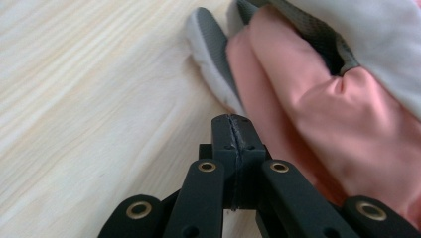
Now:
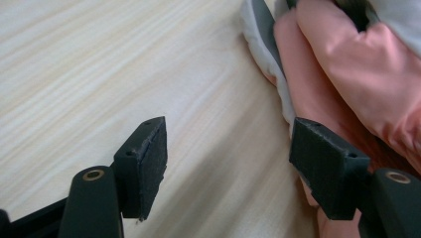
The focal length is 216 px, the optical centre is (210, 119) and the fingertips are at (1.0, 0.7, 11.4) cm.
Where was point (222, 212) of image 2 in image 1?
out of view
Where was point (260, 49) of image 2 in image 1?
[214, 77]
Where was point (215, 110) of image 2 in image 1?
[168, 159]
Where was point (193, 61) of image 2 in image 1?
[134, 98]
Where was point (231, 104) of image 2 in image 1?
[187, 147]
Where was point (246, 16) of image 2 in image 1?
[193, 37]
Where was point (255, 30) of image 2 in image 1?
[205, 54]
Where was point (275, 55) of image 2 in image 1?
[232, 83]
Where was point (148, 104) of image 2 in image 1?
[79, 165]
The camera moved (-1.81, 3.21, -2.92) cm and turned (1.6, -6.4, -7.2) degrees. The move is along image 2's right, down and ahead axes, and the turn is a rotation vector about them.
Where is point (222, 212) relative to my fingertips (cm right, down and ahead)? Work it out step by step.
Match in image 1: out of view, so can't triangulate
Depth by eye ≈ 13.4 cm
Right of the camera = (x - centre x) · depth / focal length = (222 - 210) · 13.4 / 216 = 0.7 cm
Down from the camera = (y - centre y) · depth / focal length = (212 - 119) · 13.4 / 216 = 5.8 cm
Offset = (right, down, depth) - fingertips = (0.7, 5.8, 13.4) - (1.0, 0.7, 11.4) = (-0.3, 5.1, 2.0) cm
Is that point where the fingertips would close? no
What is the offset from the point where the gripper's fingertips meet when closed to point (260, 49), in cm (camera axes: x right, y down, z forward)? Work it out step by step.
Match in image 1: (214, 77)
Lens distortion: small
With the camera's turn undone = (214, 77) rotated by (-1.6, 6.4, 7.2) degrees = (243, 85)
Shift in y = 85 - 49 = 36 px
Pixels from centre = 85 - 119 = -34 px
Depth = (focal length · move down - pixels from centre · move ahead) / shift = (216 · 3.21 - (-34) · (-2.92)) / 36 = (693.36 - 99.28) / 36 = 594.08 / 36 = 16.5 cm
Right of the camera = (x - centre x) · depth / focal length = (260 - 210) · 16.5 / 216 = 3.8 cm
Down from the camera = (y - centre y) · depth / focal length = (49 - 119) · 16.5 / 216 = -5.3 cm
Offset = (right, down, depth) - fingertips = (3.8, -5.3, 16.5) - (1.0, 0.7, 11.4) = (2.8, -6.0, 5.1) cm
Is that point where the fingertips would close? no
